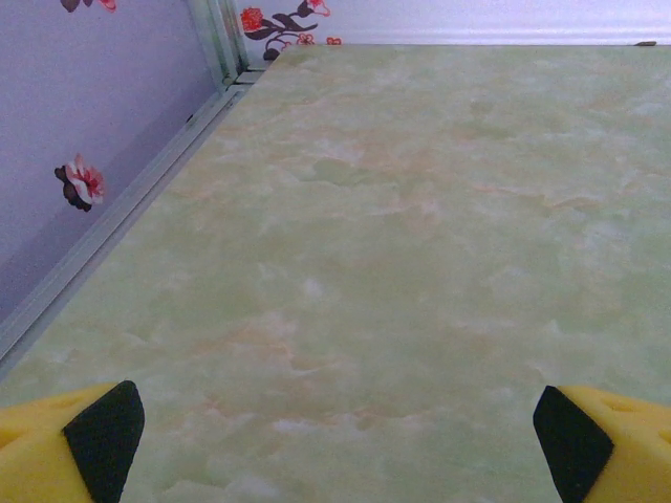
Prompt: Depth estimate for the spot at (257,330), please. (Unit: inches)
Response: About 8 inches.

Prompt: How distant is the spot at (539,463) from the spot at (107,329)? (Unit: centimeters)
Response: About 21 centimeters.

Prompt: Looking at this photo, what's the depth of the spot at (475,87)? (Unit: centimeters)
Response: About 34 centimeters.

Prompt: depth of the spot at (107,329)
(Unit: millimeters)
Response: About 212 millimeters.

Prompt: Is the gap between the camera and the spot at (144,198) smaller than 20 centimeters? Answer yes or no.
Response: No.

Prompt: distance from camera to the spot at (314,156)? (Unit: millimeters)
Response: About 297 millimeters.

